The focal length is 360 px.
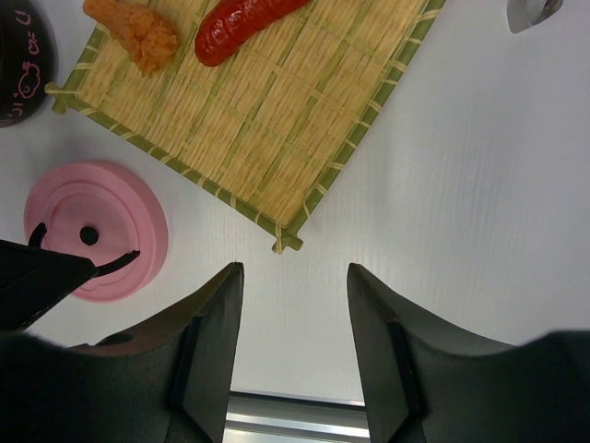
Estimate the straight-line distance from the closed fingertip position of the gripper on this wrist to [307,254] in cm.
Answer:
14.7

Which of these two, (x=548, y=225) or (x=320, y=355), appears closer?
(x=548, y=225)

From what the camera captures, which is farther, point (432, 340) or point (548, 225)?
point (548, 225)

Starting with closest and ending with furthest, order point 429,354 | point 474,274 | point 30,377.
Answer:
point 30,377, point 429,354, point 474,274

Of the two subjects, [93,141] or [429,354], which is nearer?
[429,354]

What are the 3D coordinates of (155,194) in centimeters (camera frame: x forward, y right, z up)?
(30.2, -12.0, 2.6)

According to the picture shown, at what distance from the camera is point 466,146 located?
0.849 ft

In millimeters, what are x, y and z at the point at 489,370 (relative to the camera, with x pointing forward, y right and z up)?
(45, 24, -18)

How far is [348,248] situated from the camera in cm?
29.0

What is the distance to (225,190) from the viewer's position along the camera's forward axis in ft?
0.926

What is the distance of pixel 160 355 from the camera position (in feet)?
0.205

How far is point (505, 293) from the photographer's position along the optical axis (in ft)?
0.922

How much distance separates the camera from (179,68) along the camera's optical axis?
0.270 metres

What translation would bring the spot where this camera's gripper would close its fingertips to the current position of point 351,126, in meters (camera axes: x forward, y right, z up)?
(0.111, 0.040, 0.090)

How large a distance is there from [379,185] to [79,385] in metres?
0.251

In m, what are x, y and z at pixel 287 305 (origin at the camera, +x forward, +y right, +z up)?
(0.310, -0.010, -0.069)

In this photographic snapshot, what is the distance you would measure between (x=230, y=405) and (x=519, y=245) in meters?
0.290

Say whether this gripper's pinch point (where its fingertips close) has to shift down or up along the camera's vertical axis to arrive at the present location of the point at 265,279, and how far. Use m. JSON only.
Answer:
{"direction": "down", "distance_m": 0.026}

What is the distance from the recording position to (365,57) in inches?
9.77

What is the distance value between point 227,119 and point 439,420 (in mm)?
254

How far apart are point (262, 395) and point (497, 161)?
28.4 centimetres

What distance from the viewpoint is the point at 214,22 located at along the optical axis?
0.779 feet

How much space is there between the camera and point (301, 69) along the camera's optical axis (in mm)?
259

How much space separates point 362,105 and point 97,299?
10.89 inches

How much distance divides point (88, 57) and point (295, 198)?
0.614 ft

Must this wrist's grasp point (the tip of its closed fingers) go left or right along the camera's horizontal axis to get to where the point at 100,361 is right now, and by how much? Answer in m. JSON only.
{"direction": "left", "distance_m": 0.023}

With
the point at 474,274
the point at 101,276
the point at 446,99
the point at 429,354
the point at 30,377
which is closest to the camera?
the point at 30,377
